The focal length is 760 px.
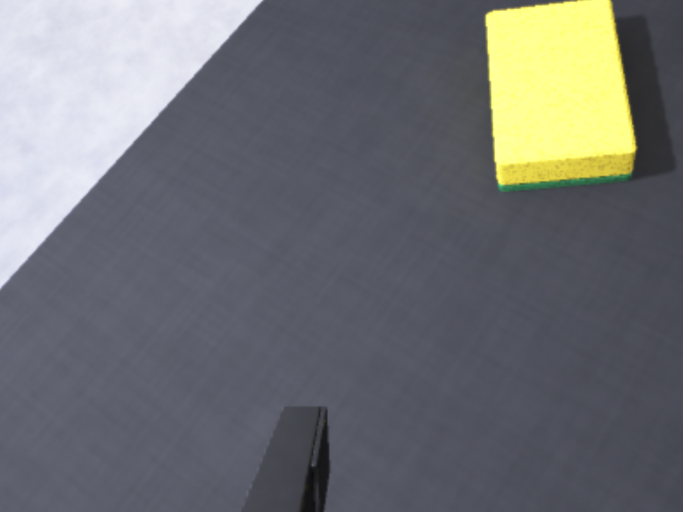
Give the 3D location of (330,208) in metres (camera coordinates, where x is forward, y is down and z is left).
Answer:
(0.446, -0.028, 0.006)

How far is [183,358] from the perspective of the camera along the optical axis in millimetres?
422

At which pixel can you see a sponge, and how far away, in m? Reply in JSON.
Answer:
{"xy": [558, 97], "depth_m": 0.410}

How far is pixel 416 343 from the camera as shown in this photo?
1.291 ft

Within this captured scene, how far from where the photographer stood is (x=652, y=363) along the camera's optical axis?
0.359 m

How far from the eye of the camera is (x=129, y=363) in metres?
0.429

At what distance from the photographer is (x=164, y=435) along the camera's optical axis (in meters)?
0.403

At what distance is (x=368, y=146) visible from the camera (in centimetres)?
46.1

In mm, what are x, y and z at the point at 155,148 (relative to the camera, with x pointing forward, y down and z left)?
(500, -69, 119)

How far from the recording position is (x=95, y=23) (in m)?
1.711

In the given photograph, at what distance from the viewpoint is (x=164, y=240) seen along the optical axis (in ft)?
1.520
